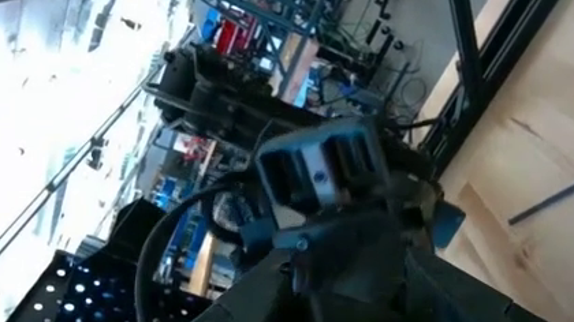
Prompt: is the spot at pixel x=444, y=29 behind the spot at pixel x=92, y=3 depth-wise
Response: no

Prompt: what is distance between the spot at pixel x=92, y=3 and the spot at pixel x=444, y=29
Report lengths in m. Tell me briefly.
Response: approx 3.91 m

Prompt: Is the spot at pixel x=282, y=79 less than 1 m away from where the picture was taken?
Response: no

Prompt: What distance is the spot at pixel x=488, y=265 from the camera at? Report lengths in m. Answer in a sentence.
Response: That's 0.47 m.

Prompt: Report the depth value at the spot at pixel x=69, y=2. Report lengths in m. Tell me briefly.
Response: Roughly 4.96 m from the viewpoint.

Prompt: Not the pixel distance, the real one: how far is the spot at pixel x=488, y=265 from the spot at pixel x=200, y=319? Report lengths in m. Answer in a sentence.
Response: I get 0.48 m.

